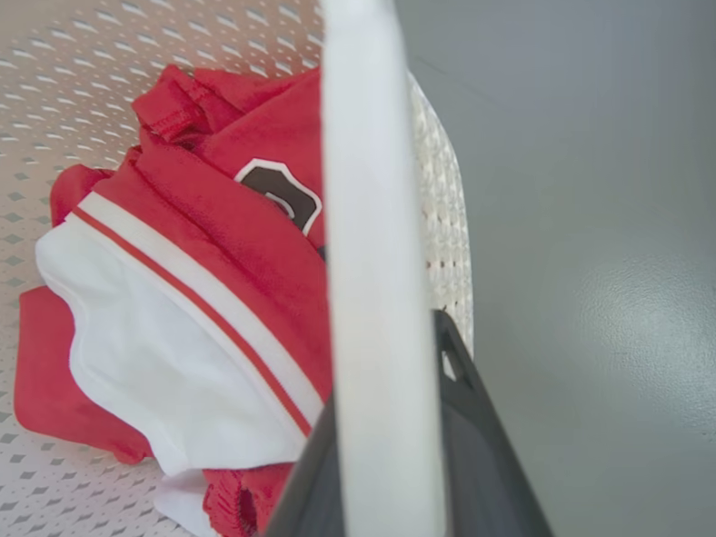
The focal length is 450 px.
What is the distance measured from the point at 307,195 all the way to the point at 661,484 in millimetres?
298

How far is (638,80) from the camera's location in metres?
0.304

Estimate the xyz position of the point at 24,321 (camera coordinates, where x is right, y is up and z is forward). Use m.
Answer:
(-0.151, -0.024, 0.209)

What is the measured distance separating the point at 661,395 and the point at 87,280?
0.334 metres

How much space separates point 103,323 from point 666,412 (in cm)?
32.8

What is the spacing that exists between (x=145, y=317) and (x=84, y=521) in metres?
0.114

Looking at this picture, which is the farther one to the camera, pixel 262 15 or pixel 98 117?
pixel 98 117

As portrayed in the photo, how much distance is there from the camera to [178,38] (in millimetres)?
185

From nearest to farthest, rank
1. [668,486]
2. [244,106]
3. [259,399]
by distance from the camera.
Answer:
1. [259,399]
2. [244,106]
3. [668,486]

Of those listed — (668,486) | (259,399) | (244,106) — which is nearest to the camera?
(259,399)

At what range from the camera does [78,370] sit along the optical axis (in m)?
0.178

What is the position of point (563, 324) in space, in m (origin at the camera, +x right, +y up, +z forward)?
(0.145, -0.040, 0.301)

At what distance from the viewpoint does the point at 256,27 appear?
0.176 meters

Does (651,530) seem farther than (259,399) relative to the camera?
Yes

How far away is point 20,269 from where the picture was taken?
0.229 metres

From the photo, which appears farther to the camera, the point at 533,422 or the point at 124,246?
the point at 533,422

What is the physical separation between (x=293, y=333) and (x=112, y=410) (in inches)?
3.48

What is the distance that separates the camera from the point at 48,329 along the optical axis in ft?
0.668

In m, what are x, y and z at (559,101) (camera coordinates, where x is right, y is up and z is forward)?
(0.149, 0.123, 0.322)

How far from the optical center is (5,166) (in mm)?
217

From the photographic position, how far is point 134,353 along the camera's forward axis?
0.527 ft

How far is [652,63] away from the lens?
0.303 meters

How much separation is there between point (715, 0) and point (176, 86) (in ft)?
1.166
